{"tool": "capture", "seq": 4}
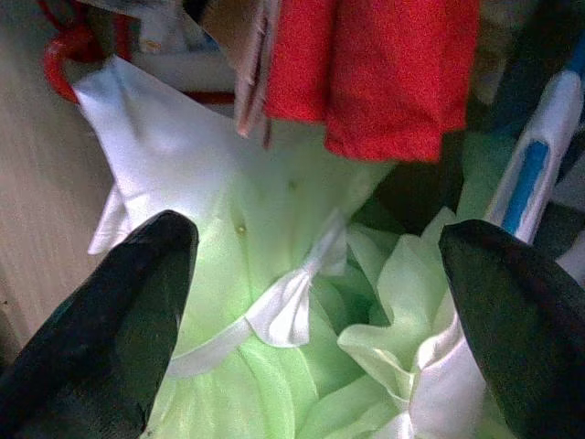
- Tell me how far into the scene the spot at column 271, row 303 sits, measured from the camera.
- about 302 mm
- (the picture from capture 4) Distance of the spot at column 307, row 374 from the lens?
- about 316 mm
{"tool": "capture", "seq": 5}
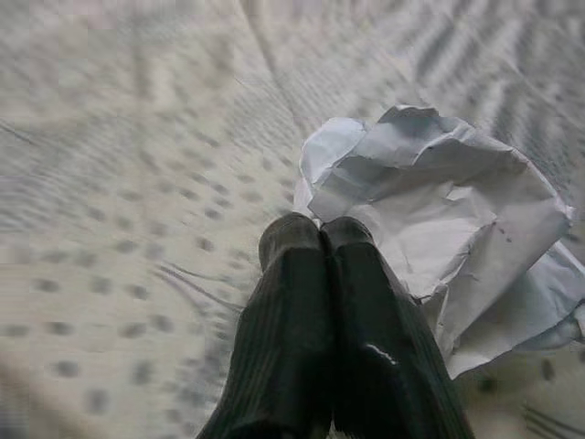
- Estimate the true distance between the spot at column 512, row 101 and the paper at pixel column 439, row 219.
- about 177 mm
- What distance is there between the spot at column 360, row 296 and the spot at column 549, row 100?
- about 256 mm
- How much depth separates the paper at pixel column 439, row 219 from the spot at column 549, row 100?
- about 131 mm
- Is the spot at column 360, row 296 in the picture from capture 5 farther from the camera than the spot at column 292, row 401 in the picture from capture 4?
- no
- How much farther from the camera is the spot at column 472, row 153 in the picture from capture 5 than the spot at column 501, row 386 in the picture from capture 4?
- 28 mm
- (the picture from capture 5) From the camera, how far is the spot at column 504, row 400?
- about 121 mm
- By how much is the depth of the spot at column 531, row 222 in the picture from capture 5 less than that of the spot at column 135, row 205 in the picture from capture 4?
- 137 mm
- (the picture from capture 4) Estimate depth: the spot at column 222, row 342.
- about 286 mm
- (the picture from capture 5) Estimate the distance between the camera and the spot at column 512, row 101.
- about 239 mm
